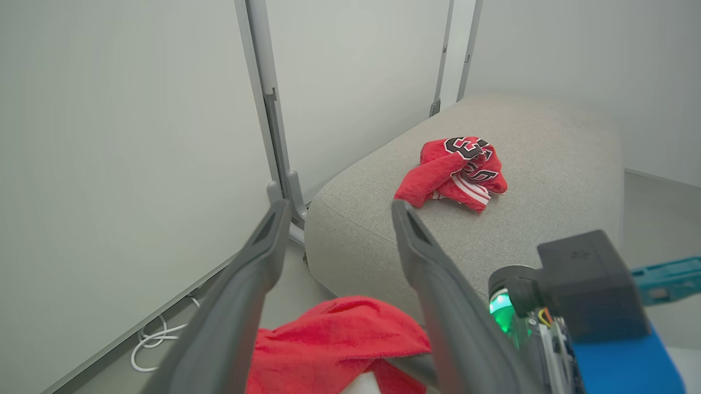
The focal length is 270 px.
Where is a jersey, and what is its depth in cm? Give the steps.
Location: (454, 169)
Edge pixels: (412, 169), (503, 177)
Span in pixels = √((503 - 412)² + (177 - 169)²) = 91 px
Physical span ≈ 15.9 cm
Depth = focal length × physical span / span in pixels = 270 × 15.9 / 91 = 47.2 cm
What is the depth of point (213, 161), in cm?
62.8
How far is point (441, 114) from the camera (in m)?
0.918
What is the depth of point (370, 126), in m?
1.104
